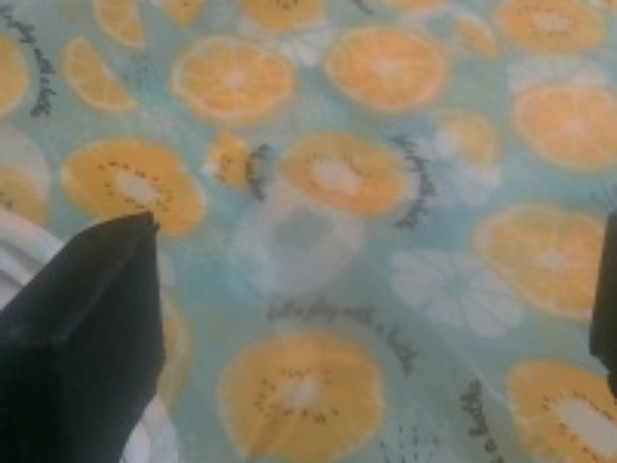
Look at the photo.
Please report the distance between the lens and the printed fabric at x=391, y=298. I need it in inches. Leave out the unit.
7.5

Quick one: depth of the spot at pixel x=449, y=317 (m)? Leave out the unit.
0.186

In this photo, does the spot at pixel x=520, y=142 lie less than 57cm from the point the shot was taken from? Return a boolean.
true

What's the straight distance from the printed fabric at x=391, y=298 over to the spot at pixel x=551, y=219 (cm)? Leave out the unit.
7.3

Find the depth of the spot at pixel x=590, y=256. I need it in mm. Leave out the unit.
215

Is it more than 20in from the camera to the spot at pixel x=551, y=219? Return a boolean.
false

